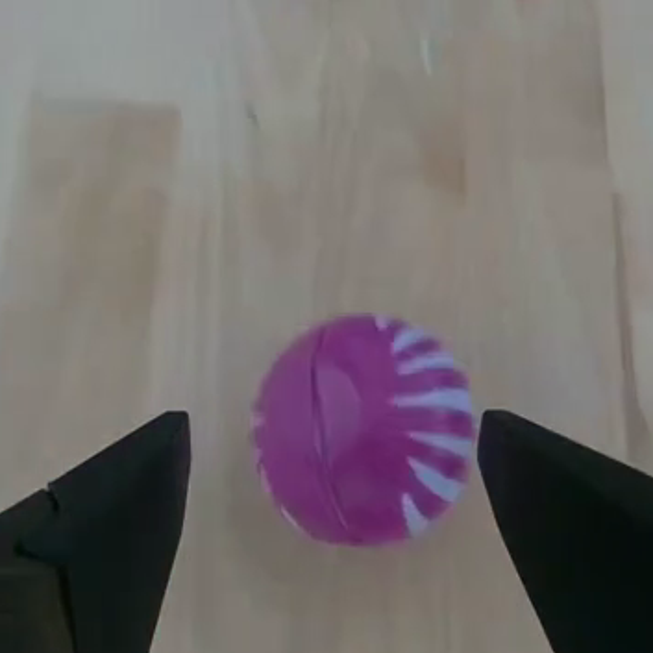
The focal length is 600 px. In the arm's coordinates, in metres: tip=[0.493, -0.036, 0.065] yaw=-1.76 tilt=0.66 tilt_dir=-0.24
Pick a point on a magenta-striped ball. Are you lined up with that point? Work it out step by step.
Magenta-striped ball: at (363, 430)
Where the gripper would land, going straight down: (327, 457)
Offset right in the image ≈ 0.007 m
Offset up in the image ≈ 0.005 m
Image right, in the arm's axes = (cos(yaw), sin(yaw)) = (cos(-1.76), sin(-1.76)) = (-0.188, -0.982)
Image up, in the arm's axes = (-sin(yaw), cos(yaw)) = (0.982, -0.188)
Move = offset right · image right + offset up · image up = 0.007 · (-0.188, -0.982) + 0.005 · (0.982, -0.188) = (0.004, -0.008) m
New position = tip + move = (0.493, -0.036) + (0.004, -0.008) = (0.497, -0.044) m
Length of the move = √(0.004² + (-0.008)²) = 0.009 m
Lined up (within 0.02 m)? 0.009 < 0.02, so yes
